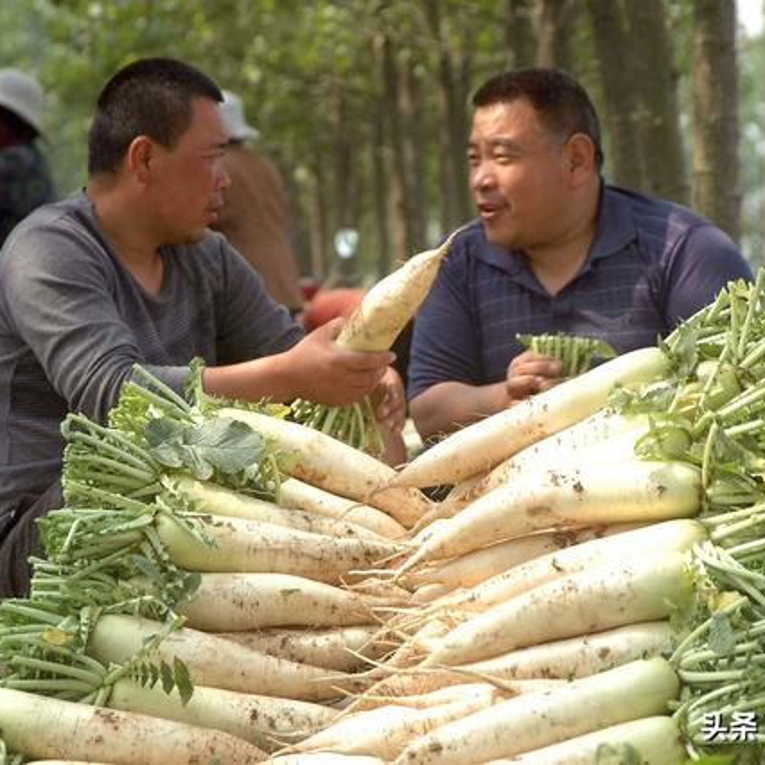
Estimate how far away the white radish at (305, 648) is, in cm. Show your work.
Opposite edges: (218, 635), (377, 628)
Physical span ≈ 34.9 cm
Span in the image = √((377 - 218)² + (635 - 628)²) = 159 px
Focal length ≈ 1750 px
Distance = focal length · physical span / span in the image = 1750 · 34.9 / 159 = 384.1 cm
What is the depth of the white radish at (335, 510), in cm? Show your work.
Opposite edges: (278, 489), (407, 530)
Physical span ≈ 32.0 cm
Span in the image = √((407 - 278)² + (530 - 489)²) = 135 px
Distance = focal length · physical span / span in the image = 1750 · 32.0 / 135 = 414.8 cm
